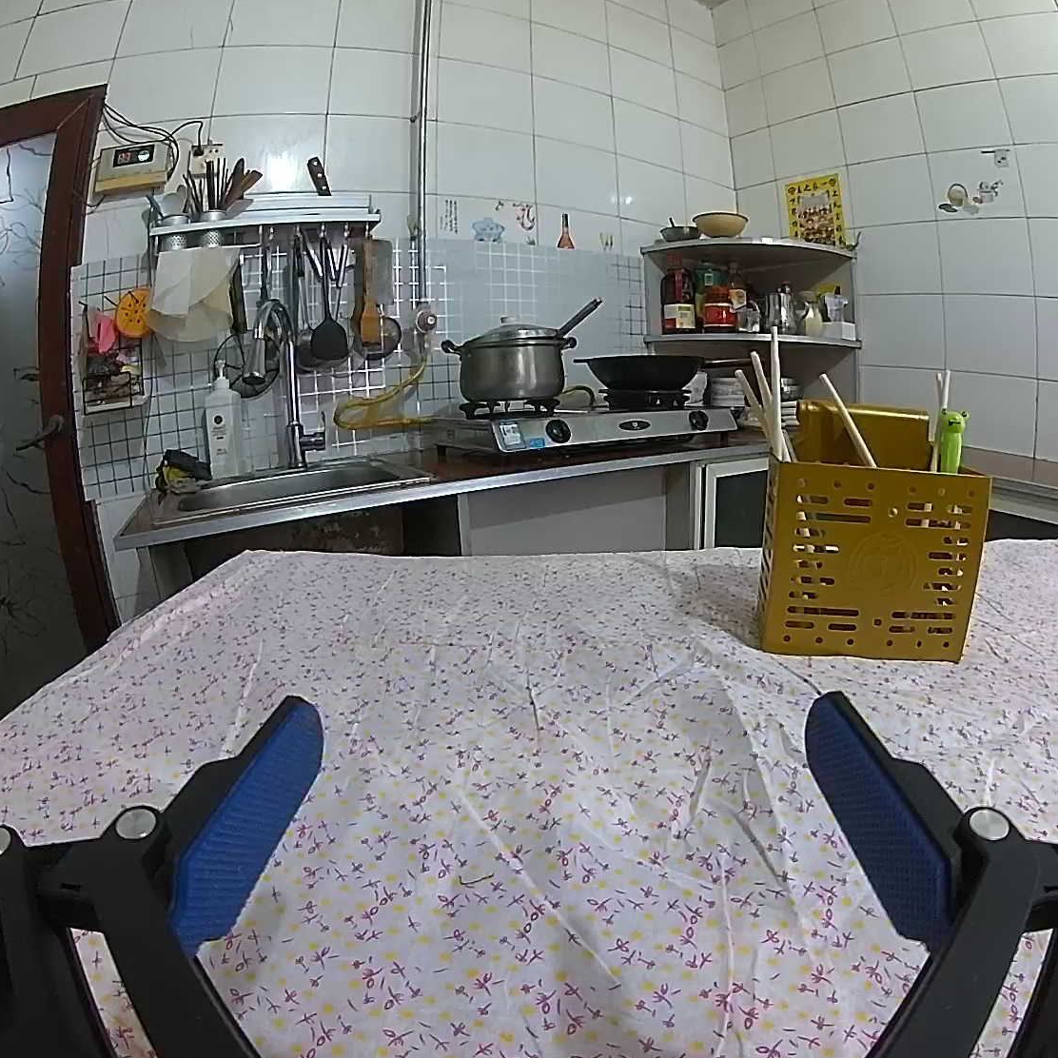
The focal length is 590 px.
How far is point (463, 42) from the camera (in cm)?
133.4
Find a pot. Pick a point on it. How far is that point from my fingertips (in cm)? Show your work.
Where the fingertips would meet: at (558, 691), depth ≈ 13.1 cm
Pot: at (515, 362), depth ≈ 125.4 cm
Forward = object depth − fingertip depth = 125.4 − 13.1 = 112.3 cm
Right of the fingertips ≈ -9.8 cm
Down from the fingertips ≈ -42.3 cm
Total distance = √(forward² + right² + down²) = √(112.3² + (-9.8)² + (-42.3)²) = 120.4 cm
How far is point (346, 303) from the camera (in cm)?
133.4
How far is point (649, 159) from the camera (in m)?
1.799
